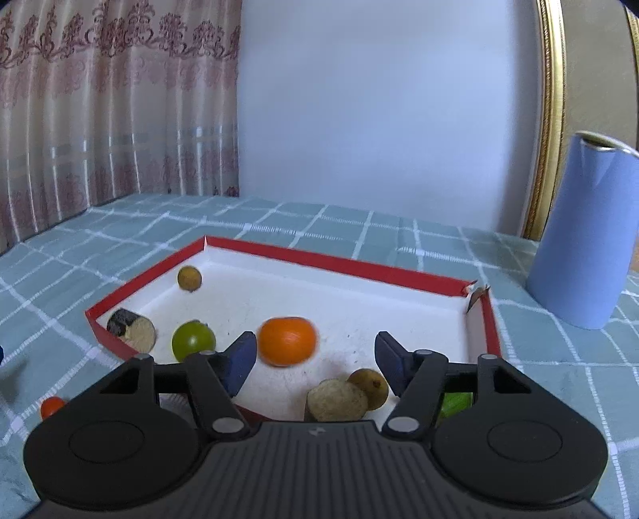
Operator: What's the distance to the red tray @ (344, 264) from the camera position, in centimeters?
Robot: approx. 30.6 cm
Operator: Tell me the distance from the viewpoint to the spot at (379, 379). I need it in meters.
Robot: approx. 0.176 m
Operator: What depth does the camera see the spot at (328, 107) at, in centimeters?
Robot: approx. 100.4 cm
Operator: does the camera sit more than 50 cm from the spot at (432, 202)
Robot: yes
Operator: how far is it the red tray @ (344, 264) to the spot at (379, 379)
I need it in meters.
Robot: approx. 0.150 m
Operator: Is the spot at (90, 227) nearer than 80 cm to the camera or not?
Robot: yes
